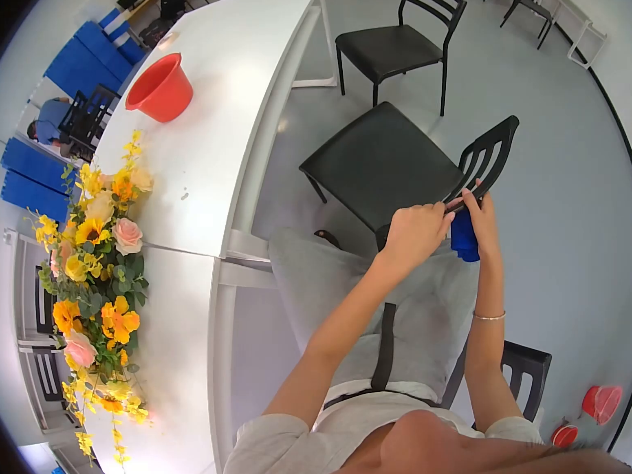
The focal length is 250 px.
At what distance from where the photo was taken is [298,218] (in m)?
1.186

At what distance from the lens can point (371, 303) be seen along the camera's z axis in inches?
13.81

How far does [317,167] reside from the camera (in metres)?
0.798

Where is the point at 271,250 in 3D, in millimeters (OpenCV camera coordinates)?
(-121, 37, 684)

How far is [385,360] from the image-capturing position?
0.468 meters

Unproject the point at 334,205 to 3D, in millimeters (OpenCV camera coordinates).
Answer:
(86, -150, 1194)

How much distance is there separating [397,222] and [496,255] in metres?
0.175

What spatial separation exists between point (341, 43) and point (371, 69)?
0.243m

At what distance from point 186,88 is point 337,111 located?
913mm

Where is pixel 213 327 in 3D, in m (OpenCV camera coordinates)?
(-0.211, 0.180, 0.454)

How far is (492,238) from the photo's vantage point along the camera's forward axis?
1.091 ft

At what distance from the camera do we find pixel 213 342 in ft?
1.473

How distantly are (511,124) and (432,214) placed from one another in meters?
0.291

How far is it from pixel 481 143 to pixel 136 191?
0.824 m

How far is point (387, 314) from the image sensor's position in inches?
24.90

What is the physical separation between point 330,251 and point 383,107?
527 millimetres

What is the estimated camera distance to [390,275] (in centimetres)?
34.2

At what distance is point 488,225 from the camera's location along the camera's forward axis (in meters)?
0.334
